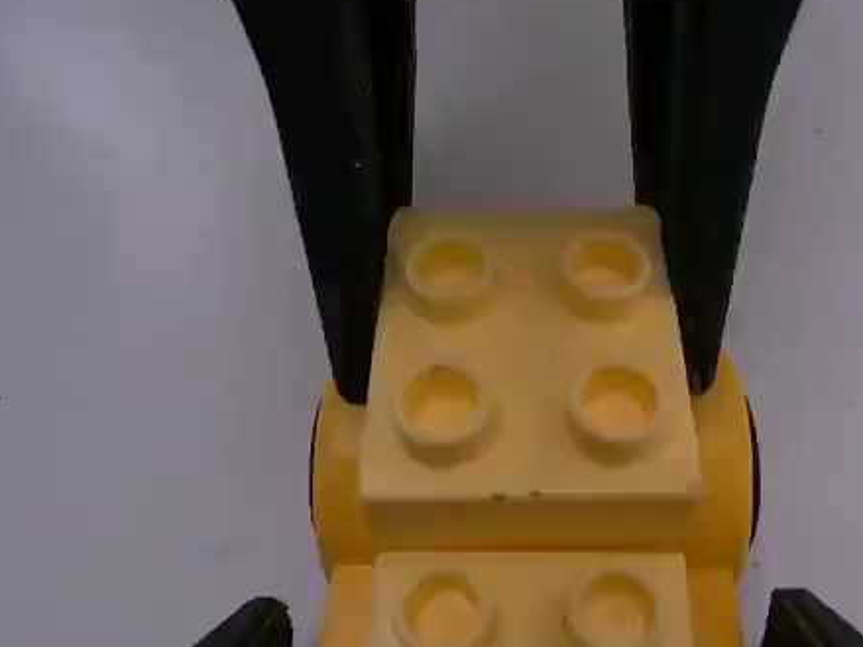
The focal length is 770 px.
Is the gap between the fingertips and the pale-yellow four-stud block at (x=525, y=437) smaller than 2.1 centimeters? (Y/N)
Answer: N
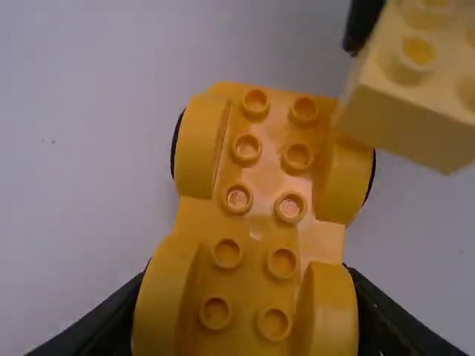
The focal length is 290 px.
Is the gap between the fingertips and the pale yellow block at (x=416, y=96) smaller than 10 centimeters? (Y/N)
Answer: Y
